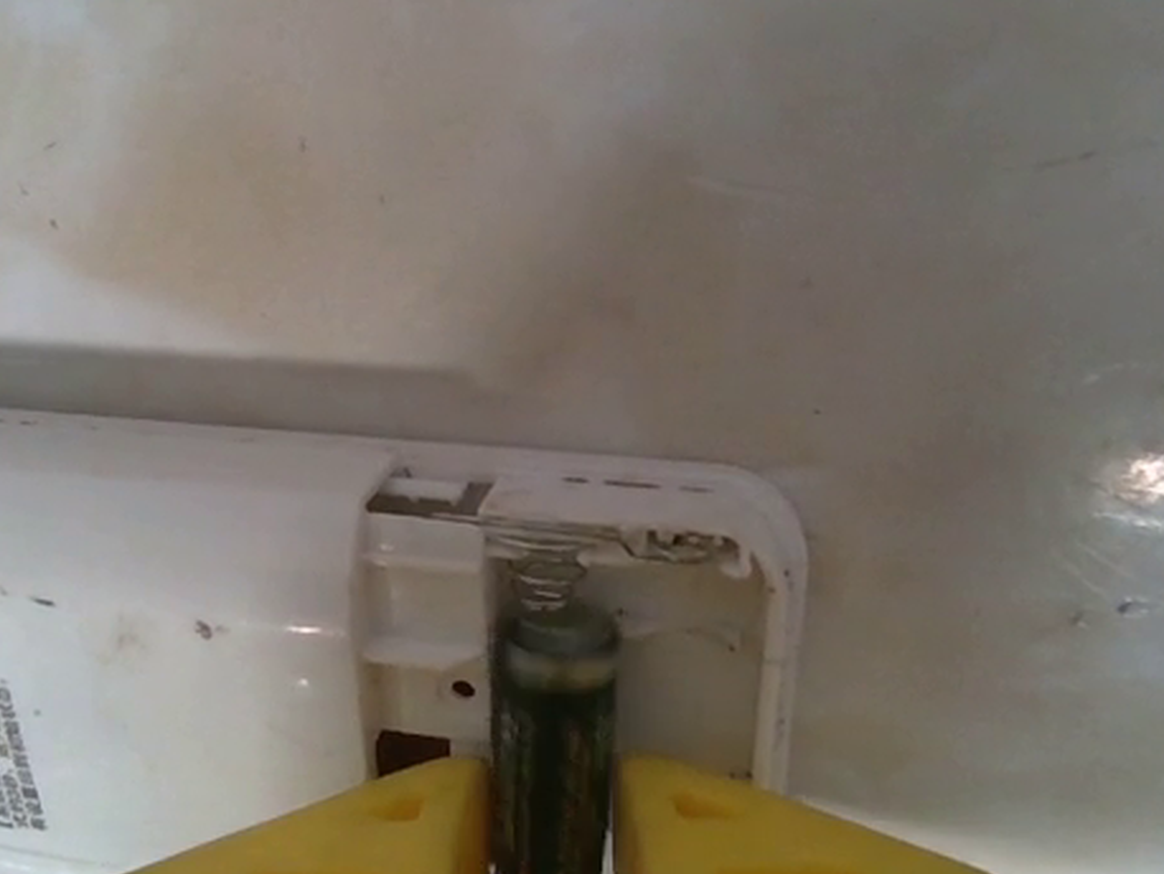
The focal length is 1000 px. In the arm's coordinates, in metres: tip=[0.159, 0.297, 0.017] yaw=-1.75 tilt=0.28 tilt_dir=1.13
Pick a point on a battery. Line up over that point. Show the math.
Battery: at (555, 745)
Spot straight below the gripper: (548, 802)
Error right in the image ≈ 0.002 m
Error up in the image ≈ 0.012 m
Image right, in the arm's axes = (cos(yaw), sin(yaw)) = (cos(-1.75), sin(-1.75)) = (-0.178, -0.984)
Image up, in the arm's axes = (-sin(yaw), cos(yaw)) = (0.984, -0.178)
Move = error right × image right + error up × image up = 0.002 × (-0.178, -0.984) + 0.012 × (0.984, -0.178) = (0.011, -0.004) m
New position = tip + move = (0.159, 0.297) + (0.011, -0.004) = (0.170, 0.293) m
Length of the move = √(0.011² + (-0.004)²) = 0.012 m
Lined up before the move (within 0.02 m)? 0.012 < 0.02, so yes
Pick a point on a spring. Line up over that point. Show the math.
Spring: at (542, 555)
Spot straight below the gripper: (548, 802)
Error right in the image ≈ -0.001 m
Error up in the image ≈ 0.026 m
Image right, in the arm's axes = (cos(yaw), sin(yaw)) = (cos(-1.75), sin(-1.75)) = (-0.178, -0.984)
Image up, in the arm's axes = (-sin(yaw), cos(yaw)) = (0.984, -0.178)
Move = error right × image right + error up × image up = -0.001 × (-0.178, -0.984) + 0.026 × (0.984, -0.178) = (0.026, -0.004) m
New position = tip + move = (0.159, 0.297) + (0.026, -0.004) = (0.185, 0.293) m
Length of the move = √(0.026² + (-0.004)²) = 0.026 m
Lined up before the move (within 0.02 m)? 0.026 ≥ 0.02, so no
